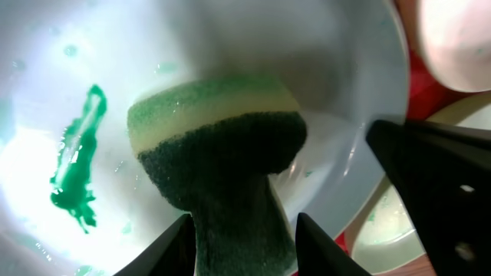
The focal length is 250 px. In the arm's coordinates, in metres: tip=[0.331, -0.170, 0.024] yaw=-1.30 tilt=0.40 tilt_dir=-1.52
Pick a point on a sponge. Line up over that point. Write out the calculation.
Sponge: pixel (217, 129)
Going straight down, the gripper lands at: (243, 226)
Gap right in the image: about -0.009 m
Gap up in the image: about 0.044 m
Image right, in the arm's axes = (cos(yaw), sin(yaw)) = (cos(-1.30), sin(-1.30)) = (0.267, -0.964)
Image up, in the arm's axes = (-sin(yaw), cos(yaw)) = (0.964, 0.267)
Move = gap right * image right + gap up * image up = -0.009 * (0.267, -0.964) + 0.044 * (0.964, 0.267) = (0.040, 0.020) m
Goal = tip + move = (0.331, -0.170) + (0.040, 0.020) = (0.371, -0.150) m
Length of the move = sqrt(0.040^2 + 0.020^2) = 0.045 m
Already lined up (within 0.02 m)? 0.045 >= 0.02, so no
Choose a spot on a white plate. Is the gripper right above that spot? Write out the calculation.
White plate: pixel (77, 44)
Going straight down, the gripper lands at: (243, 226)
Gap right in the image: about -0.040 m
Gap up in the image: about 0.064 m
Image right, in the arm's axes = (cos(yaw), sin(yaw)) = (cos(-1.30), sin(-1.30)) = (0.267, -0.964)
Image up, in the arm's axes = (-sin(yaw), cos(yaw)) = (0.964, 0.267)
Move = gap right * image right + gap up * image up = -0.040 * (0.267, -0.964) + 0.064 * (0.964, 0.267) = (0.051, 0.056) m
Goal = tip + move = (0.331, -0.170) + (0.051, 0.056) = (0.382, -0.114) m
Length of the move = sqrt(0.051^2 + 0.056^2) = 0.076 m
Lined up (within 0.02 m)? 0.076 >= 0.02, so no
